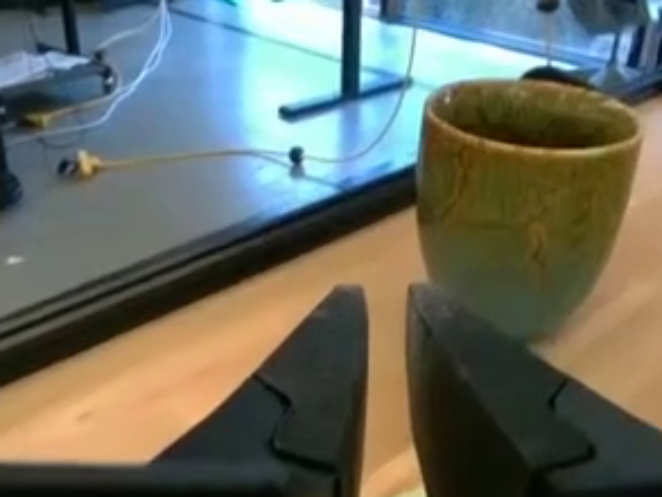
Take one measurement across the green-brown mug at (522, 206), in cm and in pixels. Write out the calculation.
Real span: about 9.1 cm
Opposite edges: (418, 184), (616, 227)
Span in pixels = sqrt((616 - 418)^2 + (227 - 184)^2) = 203 px
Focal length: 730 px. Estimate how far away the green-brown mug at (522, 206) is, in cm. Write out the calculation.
Distance from the camera = focal length * real span / span in pixels = 730 * 9.1 / 203 = 32.7 cm
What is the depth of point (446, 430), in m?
0.08
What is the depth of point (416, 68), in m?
3.68
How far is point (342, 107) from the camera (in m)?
3.45
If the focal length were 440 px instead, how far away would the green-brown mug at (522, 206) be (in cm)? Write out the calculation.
Distance from the camera = focal length * real span / span in pixels = 440 * 9.1 / 203 = 19.7 cm
